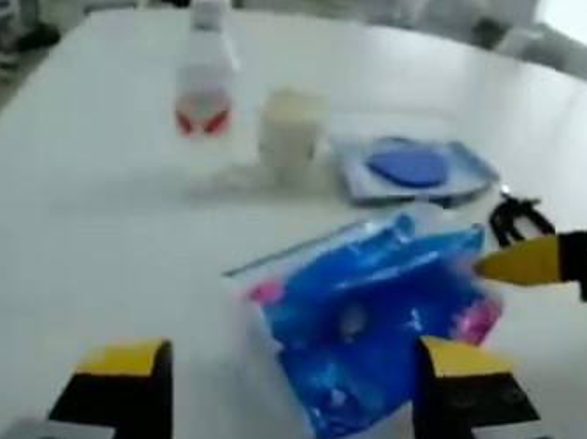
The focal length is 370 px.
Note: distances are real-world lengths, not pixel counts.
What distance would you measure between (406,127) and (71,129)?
461 millimetres

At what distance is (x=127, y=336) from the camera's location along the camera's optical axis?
0.740 ft

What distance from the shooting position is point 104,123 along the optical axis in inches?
15.95

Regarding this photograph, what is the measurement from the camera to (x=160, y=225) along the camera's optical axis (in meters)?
0.305

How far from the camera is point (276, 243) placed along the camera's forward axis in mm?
314

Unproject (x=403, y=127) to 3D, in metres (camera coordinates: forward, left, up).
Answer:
(0.520, -0.162, 0.133)

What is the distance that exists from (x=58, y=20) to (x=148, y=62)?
2.985 metres

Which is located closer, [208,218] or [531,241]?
[531,241]

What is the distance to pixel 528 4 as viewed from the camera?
7.103 feet

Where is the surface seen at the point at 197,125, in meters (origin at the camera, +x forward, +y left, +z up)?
(0.294, 0.079, 0.077)

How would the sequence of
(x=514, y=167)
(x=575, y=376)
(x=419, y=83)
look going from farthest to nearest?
1. (x=419, y=83)
2. (x=514, y=167)
3. (x=575, y=376)

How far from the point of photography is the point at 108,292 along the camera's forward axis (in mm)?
246

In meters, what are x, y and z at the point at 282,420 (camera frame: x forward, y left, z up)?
(0.205, 0.007, -0.123)

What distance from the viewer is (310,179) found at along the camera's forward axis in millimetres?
388

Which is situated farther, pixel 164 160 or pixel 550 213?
pixel 550 213

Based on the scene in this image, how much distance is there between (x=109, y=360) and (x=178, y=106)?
0.238 m

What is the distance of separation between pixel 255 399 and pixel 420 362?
0.140 m

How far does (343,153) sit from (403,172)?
0.235 ft

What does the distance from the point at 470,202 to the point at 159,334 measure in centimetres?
35.7

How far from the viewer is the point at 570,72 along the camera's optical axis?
1.978 m

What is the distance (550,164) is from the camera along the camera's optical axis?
53.7 centimetres

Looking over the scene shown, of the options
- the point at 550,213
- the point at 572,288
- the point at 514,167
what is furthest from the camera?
the point at 514,167

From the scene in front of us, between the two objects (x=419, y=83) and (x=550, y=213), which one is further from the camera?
(x=419, y=83)
